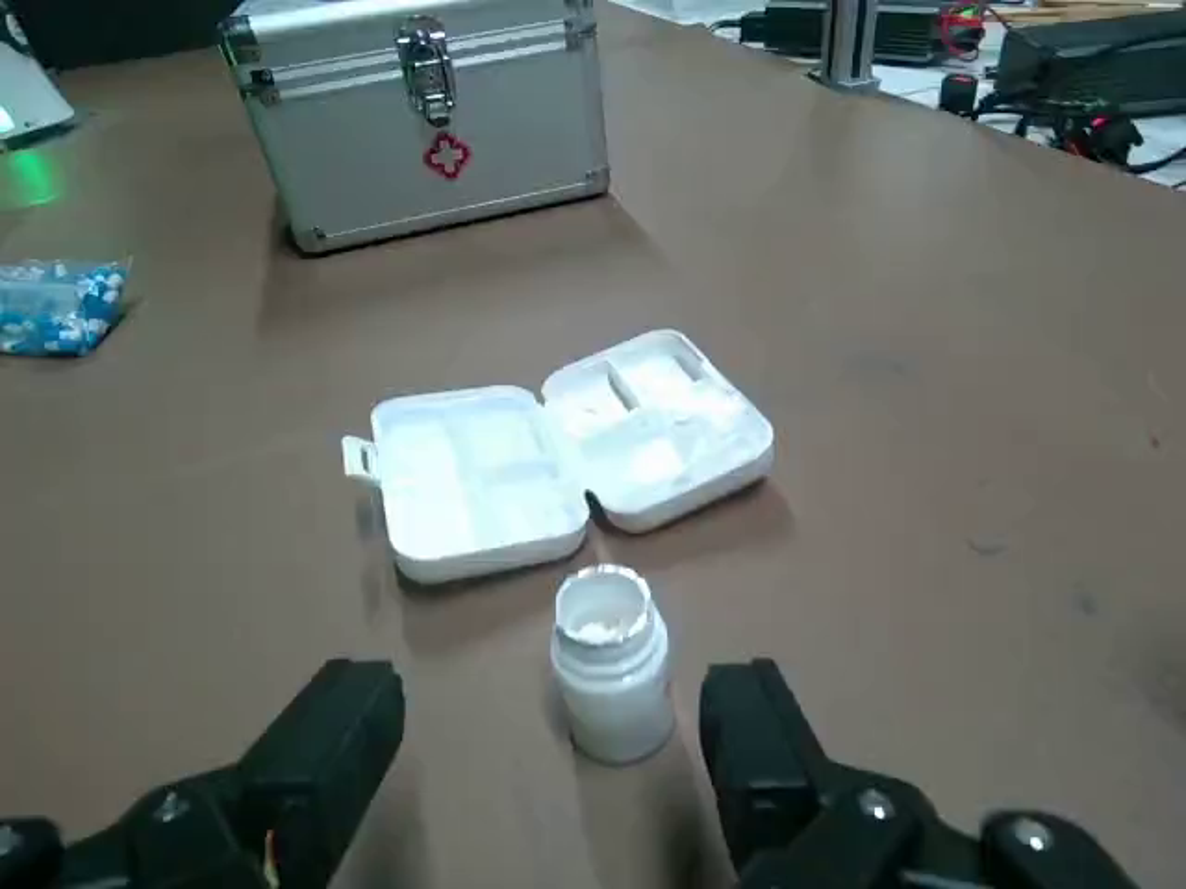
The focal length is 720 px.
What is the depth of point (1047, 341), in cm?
35.8
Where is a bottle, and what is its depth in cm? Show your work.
Location: (612, 630)
Edge pixels: (553, 669), (666, 660)
Apparent size = sqrt((666 - 553)**2 + (669 - 660)**2) = 113 px
Physical size ~ 3.0 cm
Depth = focal length * physical size / apparent size = 720 * 3.0 / 113 = 19.1 cm
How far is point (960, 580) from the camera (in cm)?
25.0
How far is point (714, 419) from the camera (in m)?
0.297
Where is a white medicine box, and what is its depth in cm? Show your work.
Location: (484, 473)
Edge pixels: (384, 502), (753, 407)
Apparent size = sqrt((753 - 384)**2 + (502 - 407)**2) = 381 px
Physical size ~ 15.2 cm
Depth = focal length * physical size / apparent size = 720 * 15.2 / 381 = 28.7 cm
